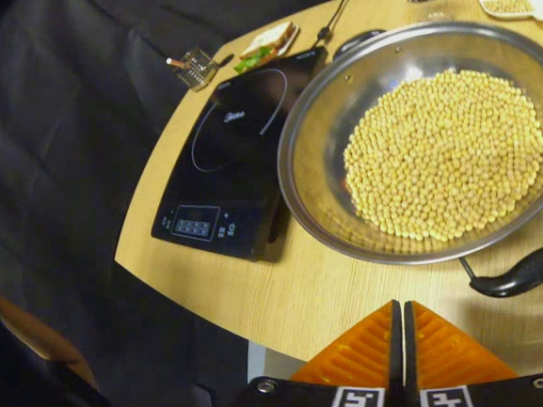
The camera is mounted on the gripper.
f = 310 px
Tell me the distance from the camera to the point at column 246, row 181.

Approx. 0.354 m

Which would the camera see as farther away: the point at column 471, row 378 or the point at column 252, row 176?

The point at column 252, row 176

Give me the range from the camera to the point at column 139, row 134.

Approx. 1.055 m

